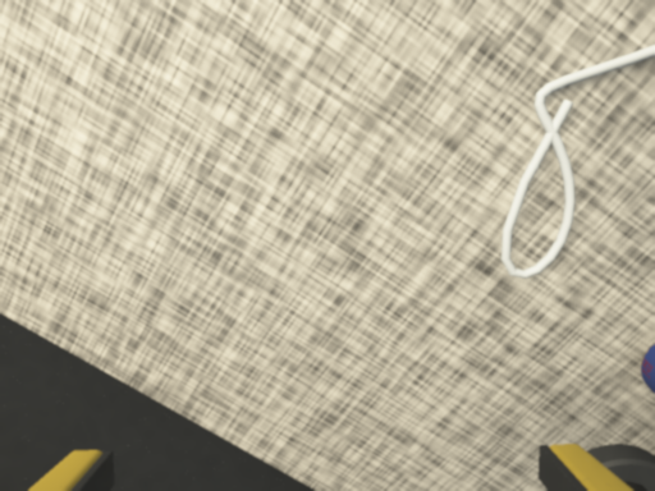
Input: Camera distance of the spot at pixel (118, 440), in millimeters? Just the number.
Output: 510
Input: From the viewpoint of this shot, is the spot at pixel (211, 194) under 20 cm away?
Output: No
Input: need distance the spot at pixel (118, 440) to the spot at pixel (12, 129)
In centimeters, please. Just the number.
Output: 34.3
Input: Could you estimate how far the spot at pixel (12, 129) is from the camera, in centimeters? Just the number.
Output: 35.9
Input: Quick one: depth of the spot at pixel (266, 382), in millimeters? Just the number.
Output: 420
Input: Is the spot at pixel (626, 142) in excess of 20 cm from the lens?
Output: Yes
